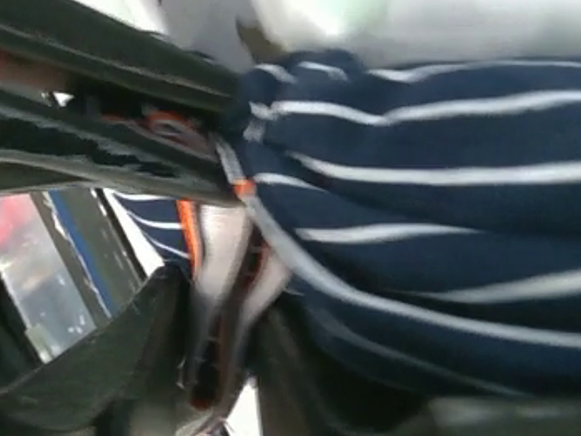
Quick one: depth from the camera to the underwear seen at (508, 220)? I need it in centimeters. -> ~6.9 cm
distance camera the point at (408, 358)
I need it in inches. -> ~3.1 in
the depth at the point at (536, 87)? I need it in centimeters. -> ~6.8 cm
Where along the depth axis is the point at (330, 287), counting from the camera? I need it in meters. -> ~0.083 m
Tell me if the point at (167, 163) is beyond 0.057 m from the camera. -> yes
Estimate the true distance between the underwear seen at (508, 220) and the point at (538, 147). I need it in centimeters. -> ~0.8 cm
